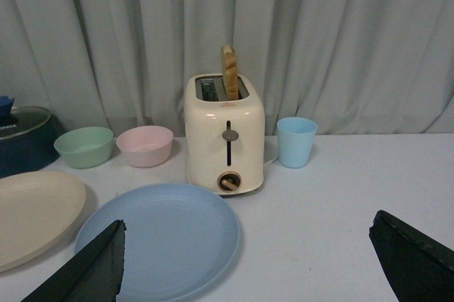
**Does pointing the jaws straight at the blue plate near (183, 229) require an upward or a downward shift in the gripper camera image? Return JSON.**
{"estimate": "down"}

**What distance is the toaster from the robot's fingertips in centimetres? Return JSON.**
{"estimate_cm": 35.7}

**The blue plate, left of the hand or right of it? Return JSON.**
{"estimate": "left"}

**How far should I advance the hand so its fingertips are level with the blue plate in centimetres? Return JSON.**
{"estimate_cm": 26.2}

